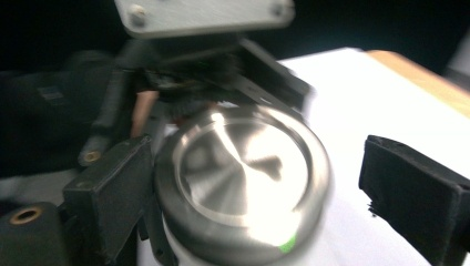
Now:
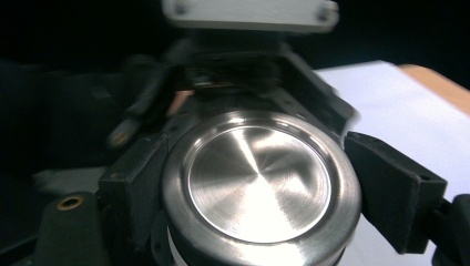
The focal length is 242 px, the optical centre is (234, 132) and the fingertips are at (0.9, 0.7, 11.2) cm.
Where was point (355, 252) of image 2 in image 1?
[323, 234]
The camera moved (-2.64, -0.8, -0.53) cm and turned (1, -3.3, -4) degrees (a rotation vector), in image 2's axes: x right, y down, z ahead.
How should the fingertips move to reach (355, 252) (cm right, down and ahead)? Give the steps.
Same point in image 1: (323, 234)
Lens distortion: small
With the camera's turn undone = (323, 234) rotated by (-1, 3.3, 4) degrees = (332, 248)
Parallax in x = 332 - 355 = -23 px
Pixels from centre = 332 - 234 = 98 px
Depth = (focal length × move right - pixels from centre × move ahead) / parallax = (242 × (-2.64) - 98 × (-0.53)) / (-23) = (-638.88 - (-51.94)) / (-23) = -586.94 / (-23) = 25.5 cm
Right of the camera ≈ 12.9 cm
Down from the camera ≈ 12.7 cm
From the fingertips = (right, down, depth) - fingertips = (12.9, 12.7, 25.5) - (0.9, 0.7, 11.2) = (12.0, 12.0, 14.3) cm
Is that point where the fingertips would close? no
